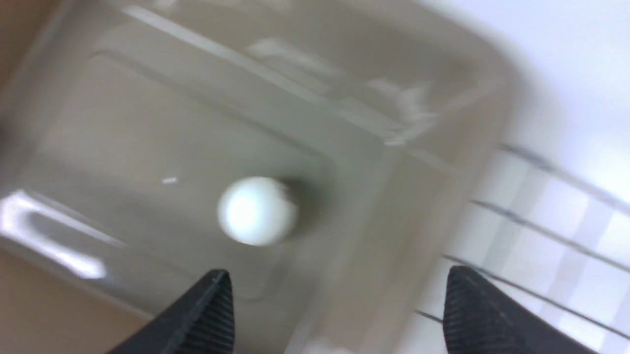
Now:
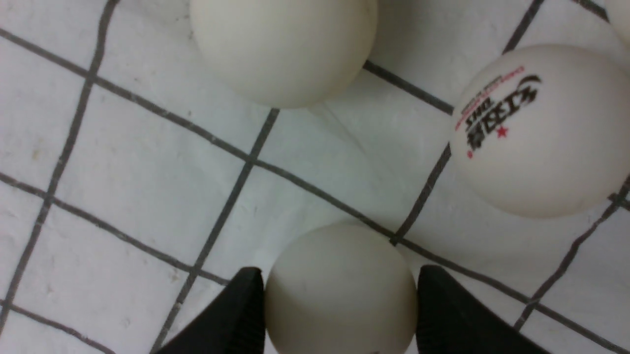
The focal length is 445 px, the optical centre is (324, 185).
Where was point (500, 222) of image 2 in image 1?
out of view
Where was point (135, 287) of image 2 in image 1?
out of view
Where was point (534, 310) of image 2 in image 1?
out of view
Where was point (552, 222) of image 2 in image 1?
out of view
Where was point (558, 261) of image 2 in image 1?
out of view
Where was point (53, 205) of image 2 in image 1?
out of view
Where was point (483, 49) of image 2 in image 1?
out of view
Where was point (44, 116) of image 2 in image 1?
out of view
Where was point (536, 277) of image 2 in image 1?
out of view
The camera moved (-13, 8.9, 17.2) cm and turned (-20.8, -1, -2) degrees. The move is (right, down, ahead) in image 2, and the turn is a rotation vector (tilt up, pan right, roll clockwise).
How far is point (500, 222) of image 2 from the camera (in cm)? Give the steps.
Match in image 1: out of view, so can't triangulate
Estimated depth ≈ 13.2 cm
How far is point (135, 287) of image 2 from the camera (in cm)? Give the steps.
Match in image 1: out of view, so can't triangulate
Estimated depth ≈ 13.9 cm
